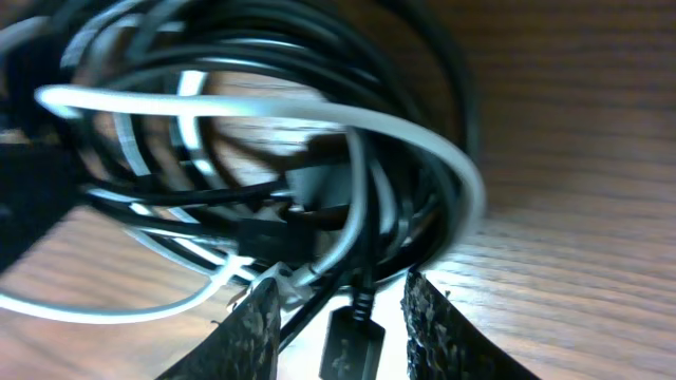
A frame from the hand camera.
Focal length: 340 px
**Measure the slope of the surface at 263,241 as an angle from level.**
around 20 deg

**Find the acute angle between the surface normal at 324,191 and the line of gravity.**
around 15 deg

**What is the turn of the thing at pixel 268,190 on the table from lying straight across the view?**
around 2 deg

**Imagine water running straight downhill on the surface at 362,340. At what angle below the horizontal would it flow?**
around 42 deg

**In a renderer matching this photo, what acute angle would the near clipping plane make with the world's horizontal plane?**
around 30 deg

